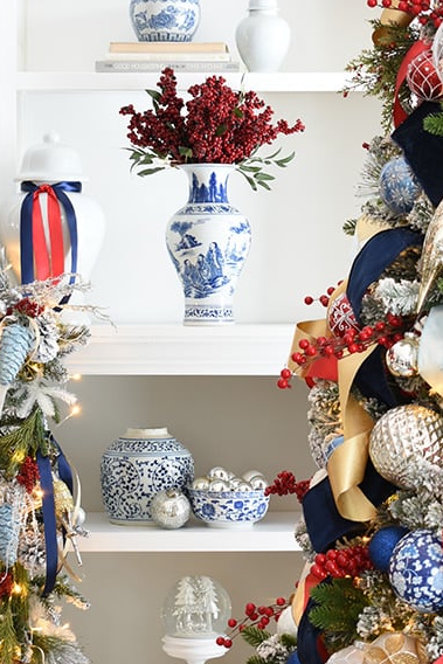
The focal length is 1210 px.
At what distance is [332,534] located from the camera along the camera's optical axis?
4.13 feet

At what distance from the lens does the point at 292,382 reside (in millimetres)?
2683

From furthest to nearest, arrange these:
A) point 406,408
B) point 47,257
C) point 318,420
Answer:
1. point 47,257
2. point 318,420
3. point 406,408

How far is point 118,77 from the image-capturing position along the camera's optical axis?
2.47 meters

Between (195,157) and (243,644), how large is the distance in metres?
1.08

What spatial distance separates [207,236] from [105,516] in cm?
66

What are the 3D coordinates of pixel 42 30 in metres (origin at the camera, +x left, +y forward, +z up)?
(0.40, 2.74, 0.68)

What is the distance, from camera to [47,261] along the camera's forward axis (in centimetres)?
233

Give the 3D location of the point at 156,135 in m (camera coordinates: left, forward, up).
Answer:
(0.13, 2.32, 0.38)

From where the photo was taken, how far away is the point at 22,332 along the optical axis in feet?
7.17

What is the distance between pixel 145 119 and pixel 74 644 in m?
1.03

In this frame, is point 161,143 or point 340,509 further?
point 161,143

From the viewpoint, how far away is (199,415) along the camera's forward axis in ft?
8.93

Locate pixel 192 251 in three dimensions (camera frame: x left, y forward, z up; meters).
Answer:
(0.06, 2.38, 0.16)

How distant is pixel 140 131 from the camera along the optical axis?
2320 mm

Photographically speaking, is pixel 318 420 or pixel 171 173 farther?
pixel 171 173

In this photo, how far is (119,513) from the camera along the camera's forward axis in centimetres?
246

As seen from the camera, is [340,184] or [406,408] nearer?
[406,408]

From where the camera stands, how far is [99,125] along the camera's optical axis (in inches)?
108

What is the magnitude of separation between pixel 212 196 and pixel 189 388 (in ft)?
1.72

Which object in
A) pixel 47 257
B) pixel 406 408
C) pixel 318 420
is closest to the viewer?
pixel 406 408

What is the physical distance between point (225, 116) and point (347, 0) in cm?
59

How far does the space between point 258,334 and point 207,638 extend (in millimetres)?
638
